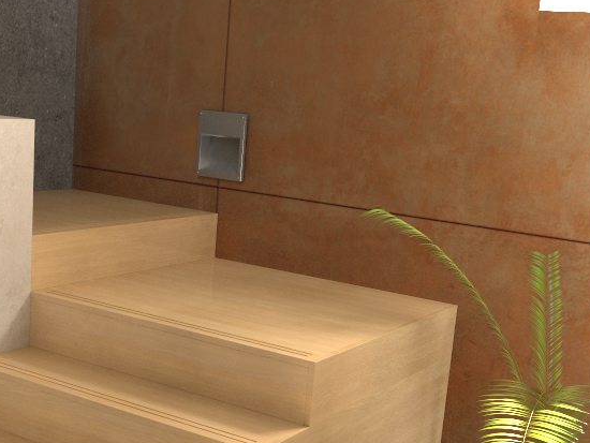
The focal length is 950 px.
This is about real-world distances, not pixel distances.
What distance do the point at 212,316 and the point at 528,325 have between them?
1091 millimetres

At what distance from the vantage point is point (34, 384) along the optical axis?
2676 millimetres

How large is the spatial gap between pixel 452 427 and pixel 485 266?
598mm

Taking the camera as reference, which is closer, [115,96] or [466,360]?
[466,360]

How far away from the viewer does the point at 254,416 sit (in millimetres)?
2547

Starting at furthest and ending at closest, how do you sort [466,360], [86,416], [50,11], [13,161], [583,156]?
[50,11], [466,360], [583,156], [13,161], [86,416]

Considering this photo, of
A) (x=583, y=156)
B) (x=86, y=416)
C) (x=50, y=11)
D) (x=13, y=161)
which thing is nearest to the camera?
(x=86, y=416)

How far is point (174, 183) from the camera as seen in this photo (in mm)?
3939

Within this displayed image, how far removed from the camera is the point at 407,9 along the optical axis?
3353mm

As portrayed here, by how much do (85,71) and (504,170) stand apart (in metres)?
1.91

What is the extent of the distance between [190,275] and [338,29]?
40.8 inches

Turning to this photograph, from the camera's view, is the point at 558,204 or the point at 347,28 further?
the point at 347,28

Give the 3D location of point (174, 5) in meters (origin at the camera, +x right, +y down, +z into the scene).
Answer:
(-0.48, -0.86, 3.87)

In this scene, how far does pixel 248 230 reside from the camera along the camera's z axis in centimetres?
377

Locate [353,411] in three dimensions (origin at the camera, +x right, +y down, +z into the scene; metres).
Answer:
(0.17, 0.55, 2.72)

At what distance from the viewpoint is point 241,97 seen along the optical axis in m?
3.73

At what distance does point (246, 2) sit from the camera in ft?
12.1

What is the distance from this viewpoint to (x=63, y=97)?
4.13m

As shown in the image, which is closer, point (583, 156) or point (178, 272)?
point (583, 156)

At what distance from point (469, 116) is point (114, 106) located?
62.3 inches

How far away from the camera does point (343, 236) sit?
140 inches

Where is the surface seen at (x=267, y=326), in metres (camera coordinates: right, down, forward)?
(-0.08, 0.31, 2.81)

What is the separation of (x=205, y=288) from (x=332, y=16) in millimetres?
1087
